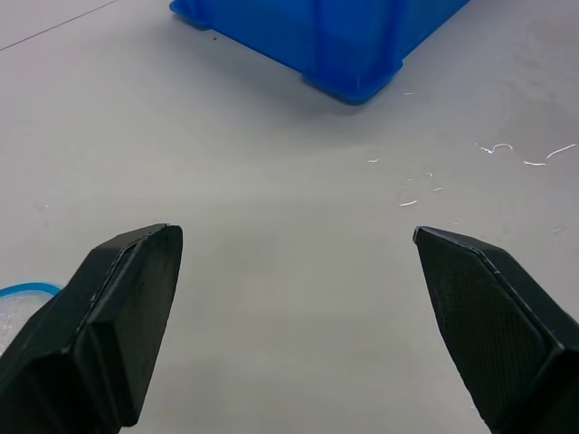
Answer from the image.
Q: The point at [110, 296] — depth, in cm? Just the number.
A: 6.1
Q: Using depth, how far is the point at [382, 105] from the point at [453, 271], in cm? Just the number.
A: 15.5
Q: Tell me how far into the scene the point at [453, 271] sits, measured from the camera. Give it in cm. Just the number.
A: 7.9
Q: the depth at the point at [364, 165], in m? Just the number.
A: 0.186
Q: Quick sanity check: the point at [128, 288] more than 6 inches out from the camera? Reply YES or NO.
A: NO
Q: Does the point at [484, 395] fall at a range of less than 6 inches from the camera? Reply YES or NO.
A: YES
